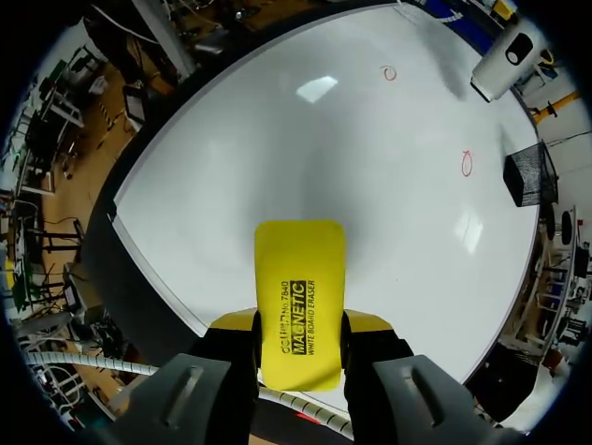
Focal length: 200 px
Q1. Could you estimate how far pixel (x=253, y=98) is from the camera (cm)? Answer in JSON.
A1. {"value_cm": 18.1}

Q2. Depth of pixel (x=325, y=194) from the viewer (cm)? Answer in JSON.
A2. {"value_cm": 17.3}

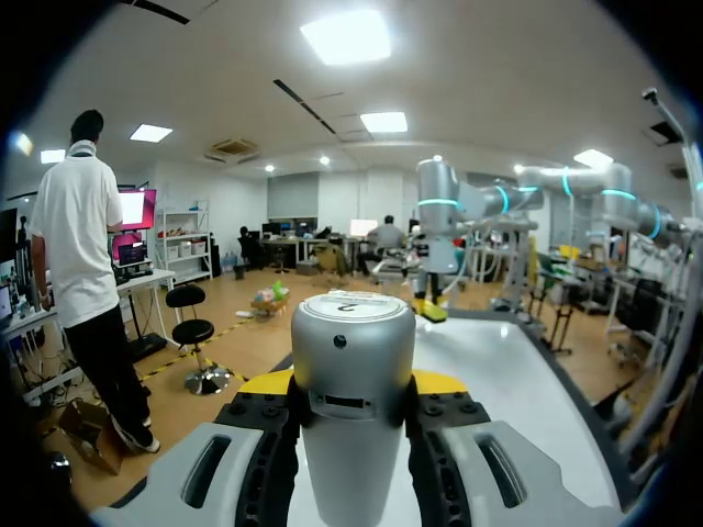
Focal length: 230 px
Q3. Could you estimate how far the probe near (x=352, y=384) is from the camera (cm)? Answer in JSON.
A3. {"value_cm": 7.2}

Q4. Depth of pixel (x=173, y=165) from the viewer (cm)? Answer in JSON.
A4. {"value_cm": 314.4}

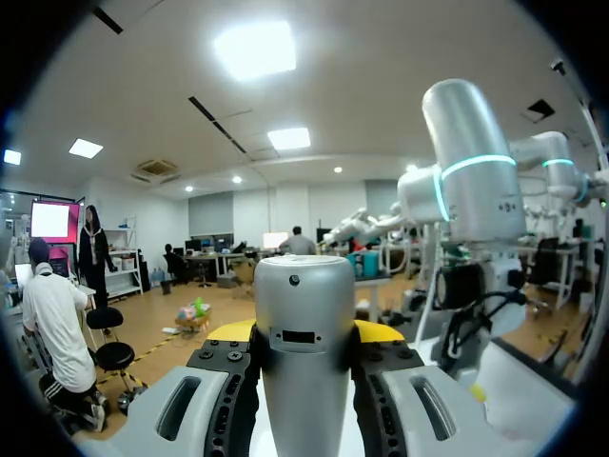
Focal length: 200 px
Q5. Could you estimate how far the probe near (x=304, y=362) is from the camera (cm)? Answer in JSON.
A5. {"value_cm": 7.3}

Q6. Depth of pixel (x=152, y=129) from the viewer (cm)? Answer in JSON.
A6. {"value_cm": 181.8}

